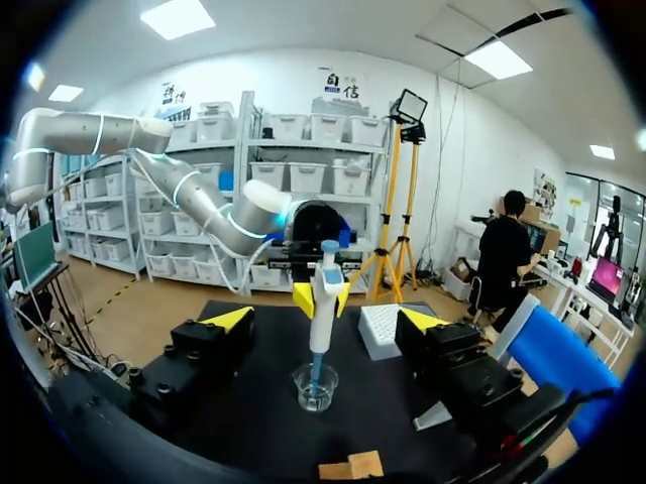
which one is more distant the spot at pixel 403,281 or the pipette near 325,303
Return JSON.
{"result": "spot at pixel 403,281"}
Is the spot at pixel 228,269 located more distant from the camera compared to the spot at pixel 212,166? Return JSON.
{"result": true}
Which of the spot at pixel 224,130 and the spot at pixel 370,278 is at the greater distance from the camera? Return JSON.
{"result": "spot at pixel 370,278"}
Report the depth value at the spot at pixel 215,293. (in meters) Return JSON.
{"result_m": 1.8}
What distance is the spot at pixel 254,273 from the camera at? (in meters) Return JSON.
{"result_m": 1.8}
